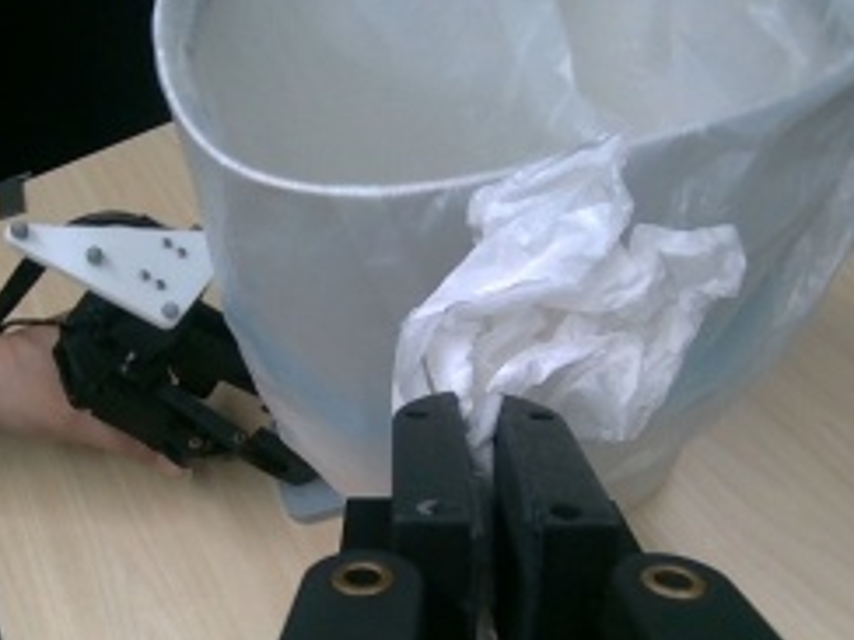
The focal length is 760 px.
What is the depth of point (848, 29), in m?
0.200
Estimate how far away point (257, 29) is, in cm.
28.1
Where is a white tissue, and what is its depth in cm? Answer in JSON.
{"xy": [558, 320], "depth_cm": 12.3}
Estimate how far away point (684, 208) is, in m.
0.186
